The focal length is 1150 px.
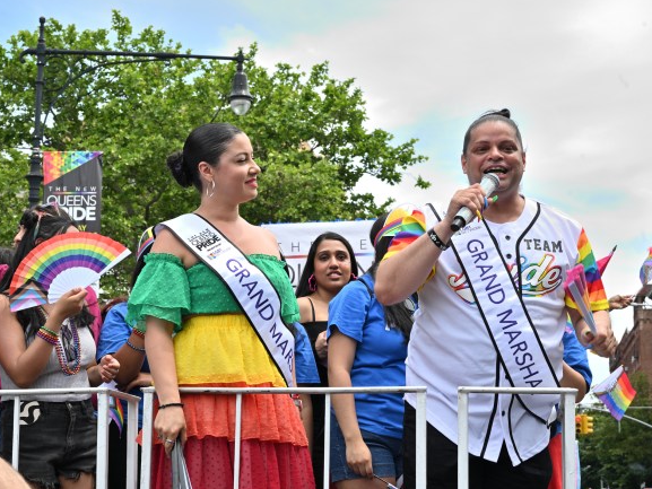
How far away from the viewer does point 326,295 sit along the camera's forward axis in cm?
589

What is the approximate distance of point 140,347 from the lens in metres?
4.53

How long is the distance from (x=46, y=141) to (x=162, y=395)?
28.6m

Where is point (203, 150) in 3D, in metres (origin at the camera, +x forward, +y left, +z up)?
(4.23, 0.45, 0.35)

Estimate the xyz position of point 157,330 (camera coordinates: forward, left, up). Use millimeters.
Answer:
(3899, 571, -291)

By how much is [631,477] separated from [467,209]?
7321cm

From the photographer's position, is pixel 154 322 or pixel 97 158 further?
pixel 97 158

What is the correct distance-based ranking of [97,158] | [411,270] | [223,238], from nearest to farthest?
1. [411,270]
2. [223,238]
3. [97,158]

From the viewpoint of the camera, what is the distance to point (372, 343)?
491 cm

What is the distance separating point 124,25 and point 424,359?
104 ft

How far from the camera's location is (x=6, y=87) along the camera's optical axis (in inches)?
1288

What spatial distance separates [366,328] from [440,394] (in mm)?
1326

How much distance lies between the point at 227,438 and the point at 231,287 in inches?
20.2

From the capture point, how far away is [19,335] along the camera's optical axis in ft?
15.4

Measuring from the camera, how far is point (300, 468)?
401cm

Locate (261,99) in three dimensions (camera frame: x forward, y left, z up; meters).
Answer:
(32.37, 1.81, 4.07)

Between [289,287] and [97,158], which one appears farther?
[97,158]

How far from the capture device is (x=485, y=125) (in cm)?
373

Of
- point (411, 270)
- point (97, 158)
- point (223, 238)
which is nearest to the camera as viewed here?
point (411, 270)

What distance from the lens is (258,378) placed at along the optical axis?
3.97 m

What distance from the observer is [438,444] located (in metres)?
3.60

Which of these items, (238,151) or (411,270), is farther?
(238,151)

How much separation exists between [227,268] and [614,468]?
75.8 metres
